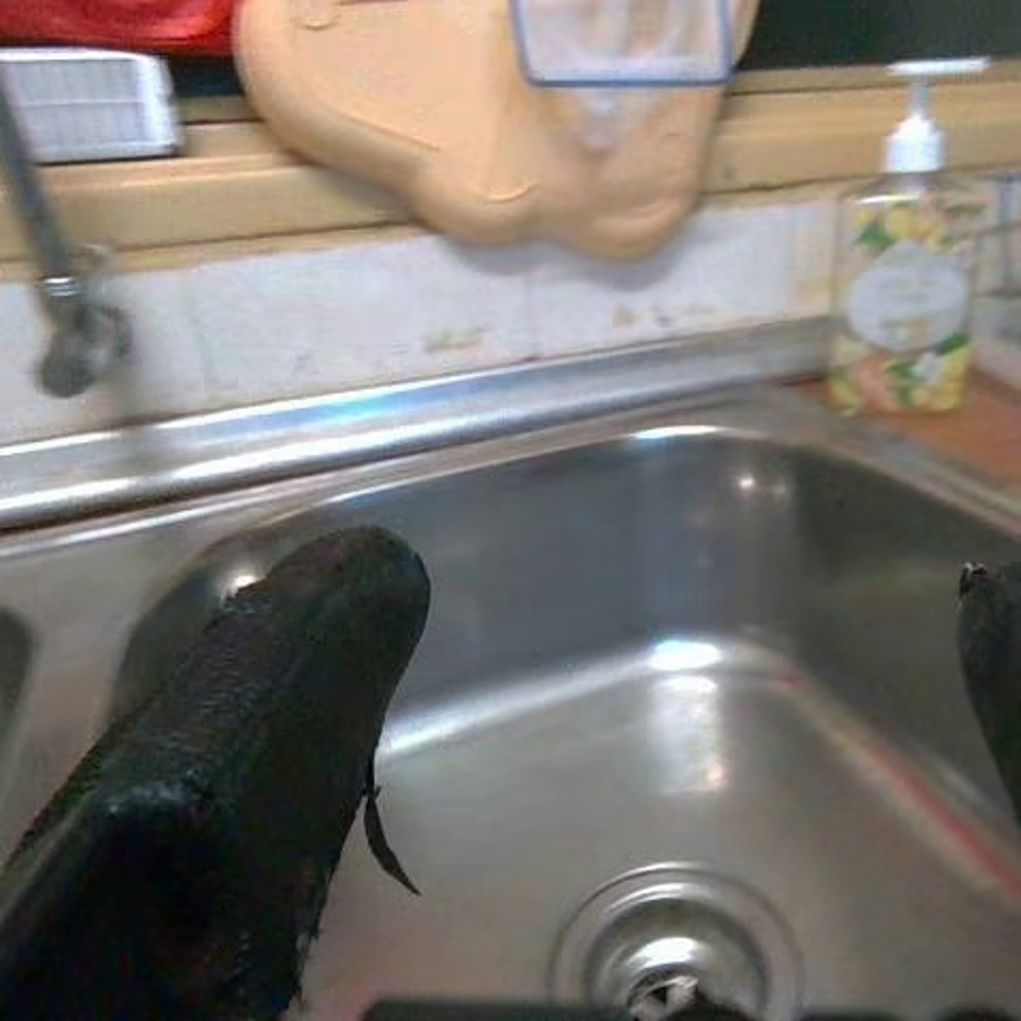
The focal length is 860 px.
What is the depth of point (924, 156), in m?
0.45
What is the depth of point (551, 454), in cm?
45.4
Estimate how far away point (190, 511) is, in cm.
41.4
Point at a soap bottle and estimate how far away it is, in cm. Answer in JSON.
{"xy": [907, 224], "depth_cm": 45.0}
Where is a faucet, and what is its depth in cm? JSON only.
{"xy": [90, 330], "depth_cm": 38.9}
